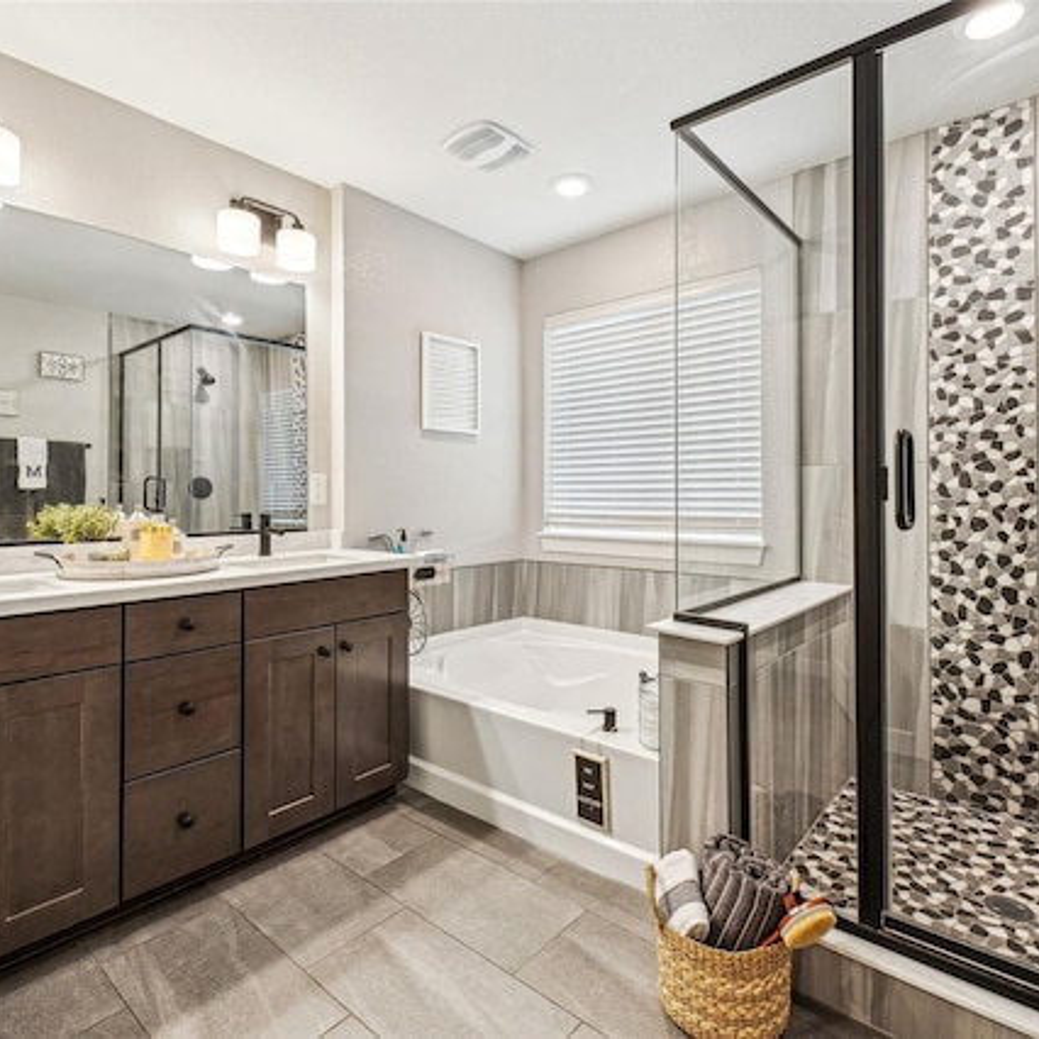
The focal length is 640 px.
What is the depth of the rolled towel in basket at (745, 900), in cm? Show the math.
Edge pixels: (733, 836), (733, 951)
True size ≈ 26.3 cm
Size in the image = 951 - 836 = 115 px
Depth = focal length × true size / size in the image = 640 × 26.3 / 115 = 146.4 cm
